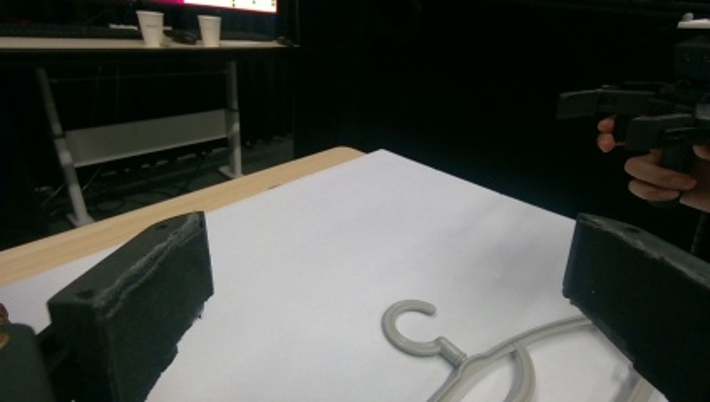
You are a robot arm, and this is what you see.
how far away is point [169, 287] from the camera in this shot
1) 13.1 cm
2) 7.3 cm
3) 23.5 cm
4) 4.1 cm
2
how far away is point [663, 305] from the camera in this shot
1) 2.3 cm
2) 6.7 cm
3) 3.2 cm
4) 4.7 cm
2
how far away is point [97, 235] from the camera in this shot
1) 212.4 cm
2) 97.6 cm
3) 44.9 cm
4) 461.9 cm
3
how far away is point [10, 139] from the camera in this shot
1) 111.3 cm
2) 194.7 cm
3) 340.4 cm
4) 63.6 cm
1
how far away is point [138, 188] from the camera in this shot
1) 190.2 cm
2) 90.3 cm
1
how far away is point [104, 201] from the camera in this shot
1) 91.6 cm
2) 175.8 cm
2
